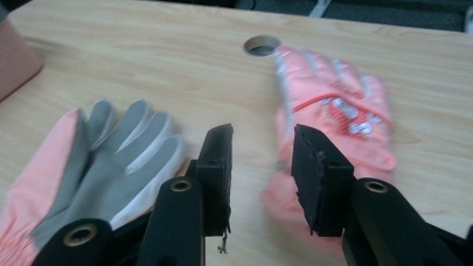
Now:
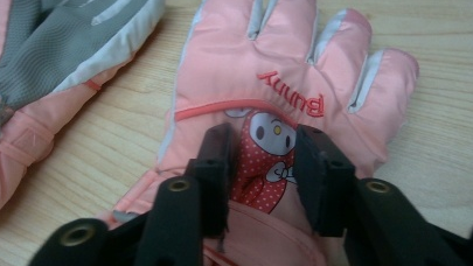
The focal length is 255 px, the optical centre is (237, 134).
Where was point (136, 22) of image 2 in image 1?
[163, 173]
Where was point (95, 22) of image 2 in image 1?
[128, 171]
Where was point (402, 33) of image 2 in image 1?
hidden
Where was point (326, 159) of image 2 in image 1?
on the gripper
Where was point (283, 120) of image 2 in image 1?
moved
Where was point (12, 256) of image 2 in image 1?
out of view
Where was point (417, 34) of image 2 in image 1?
hidden
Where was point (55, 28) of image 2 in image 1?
[97, 182]
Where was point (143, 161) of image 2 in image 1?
out of view
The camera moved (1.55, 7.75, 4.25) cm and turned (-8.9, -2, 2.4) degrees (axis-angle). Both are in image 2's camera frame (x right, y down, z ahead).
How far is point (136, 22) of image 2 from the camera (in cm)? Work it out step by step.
In image 1: (163, 173)
Lens distortion: small
With the camera's turn undone = (163, 173) rotated by (8.9, 2, -2.4) degrees = (174, 136)
Parallax in y = 136 - 22 = 114 px
Pixels from centre = 136 - 134 = 2 px
Depth = (focal length * move down - pixels from centre * move ahead) / parallax = (255 * 7.75 - 2 * 4.25) / 114 = (1976.25 - 8.5) / 114 = 1967.75 / 114 = 17.3 cm
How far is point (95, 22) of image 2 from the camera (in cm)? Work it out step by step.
In image 1: (128, 171)
Lens distortion: small
With the camera's turn undone = (128, 171) rotated by (8.9, 2, -2.4) degrees = (140, 135)
Parallax in y = 135 - 22 = 113 px
Pixels from centre = 135 - 134 = 1 px
Depth = (focal length * move down - pixels from centre * move ahead) / parallax = (255 * 7.75 - 1 * 4.25) / 113 = (1976.25 - 4.25) / 113 = 1972 / 113 = 17.5 cm
